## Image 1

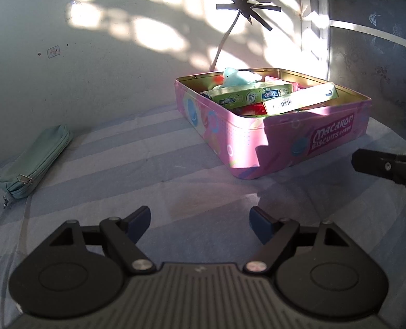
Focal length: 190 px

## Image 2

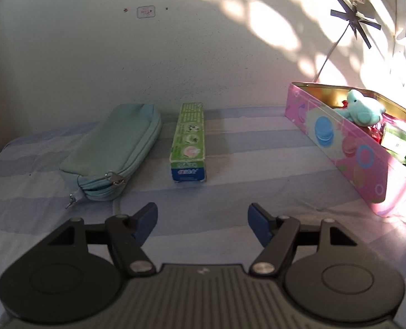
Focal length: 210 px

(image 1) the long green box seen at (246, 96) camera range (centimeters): 32.6
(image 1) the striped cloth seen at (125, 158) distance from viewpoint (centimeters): 27.2
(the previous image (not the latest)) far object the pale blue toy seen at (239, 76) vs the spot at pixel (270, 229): pale blue toy seen at (239, 76)
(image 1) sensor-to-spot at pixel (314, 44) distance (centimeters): 49.7
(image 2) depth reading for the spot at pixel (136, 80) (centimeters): 38.0
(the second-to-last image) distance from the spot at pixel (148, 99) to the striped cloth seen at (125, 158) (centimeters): 24.9
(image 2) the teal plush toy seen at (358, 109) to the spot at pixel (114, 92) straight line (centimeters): 47.7
